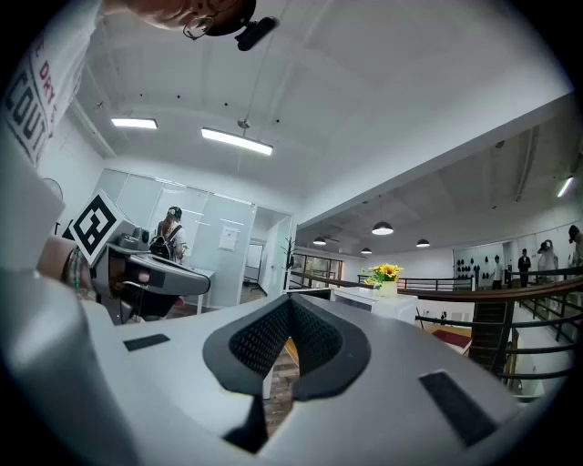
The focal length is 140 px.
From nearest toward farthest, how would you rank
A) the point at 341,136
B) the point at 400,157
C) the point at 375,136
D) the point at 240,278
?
1. the point at 400,157
2. the point at 375,136
3. the point at 341,136
4. the point at 240,278

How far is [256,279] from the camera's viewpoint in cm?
460.2

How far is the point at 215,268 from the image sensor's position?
2.439m

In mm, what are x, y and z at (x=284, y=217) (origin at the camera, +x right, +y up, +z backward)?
(-244, 328, -3447)

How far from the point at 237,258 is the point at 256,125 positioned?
2640 millimetres

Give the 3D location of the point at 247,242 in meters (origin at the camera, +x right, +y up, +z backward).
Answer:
(-0.980, -0.261, -2.783)

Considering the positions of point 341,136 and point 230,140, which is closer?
point 230,140

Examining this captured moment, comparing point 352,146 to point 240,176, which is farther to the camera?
point 240,176

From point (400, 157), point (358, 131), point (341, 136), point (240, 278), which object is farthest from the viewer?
point (240, 278)

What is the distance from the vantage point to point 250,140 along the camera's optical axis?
1789 mm

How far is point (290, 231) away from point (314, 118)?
229.5cm

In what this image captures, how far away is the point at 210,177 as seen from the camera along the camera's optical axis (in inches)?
103.63

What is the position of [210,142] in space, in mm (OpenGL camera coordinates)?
(-1707, 1796, -2295)

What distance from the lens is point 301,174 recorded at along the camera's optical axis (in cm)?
333.9

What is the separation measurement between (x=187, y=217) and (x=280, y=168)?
2.296 metres

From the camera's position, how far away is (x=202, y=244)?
95.18 inches

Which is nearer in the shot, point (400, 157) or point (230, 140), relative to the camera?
point (400, 157)

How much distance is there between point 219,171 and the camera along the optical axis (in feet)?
8.917

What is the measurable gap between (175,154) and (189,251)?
7.670ft

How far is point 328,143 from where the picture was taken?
2461mm

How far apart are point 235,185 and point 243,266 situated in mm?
1752

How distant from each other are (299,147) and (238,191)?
1604 millimetres

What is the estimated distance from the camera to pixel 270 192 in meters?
3.106
